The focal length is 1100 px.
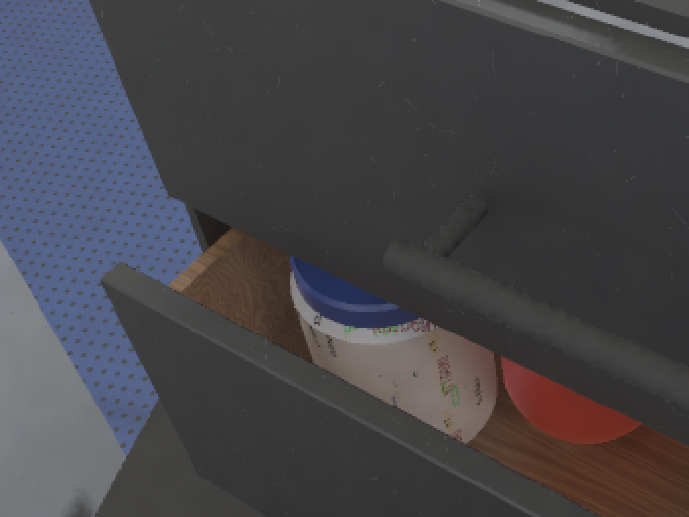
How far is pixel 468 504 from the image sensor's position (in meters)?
0.388

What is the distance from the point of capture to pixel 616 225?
12.02 inches

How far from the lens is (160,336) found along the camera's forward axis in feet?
1.557

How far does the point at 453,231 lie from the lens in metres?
0.333

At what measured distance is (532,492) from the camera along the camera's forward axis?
367mm

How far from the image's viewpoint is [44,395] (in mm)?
1080
